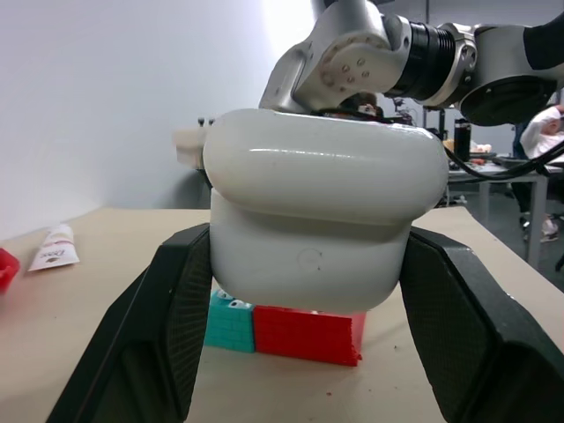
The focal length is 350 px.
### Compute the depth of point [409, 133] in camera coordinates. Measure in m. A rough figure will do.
about 0.08 metres

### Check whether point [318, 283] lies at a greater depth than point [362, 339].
nope

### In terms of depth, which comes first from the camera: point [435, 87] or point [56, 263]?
point [435, 87]

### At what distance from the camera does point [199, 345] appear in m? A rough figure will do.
about 0.08 metres

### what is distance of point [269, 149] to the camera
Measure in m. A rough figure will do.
about 0.07 metres

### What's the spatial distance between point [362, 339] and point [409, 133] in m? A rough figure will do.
about 0.23 metres

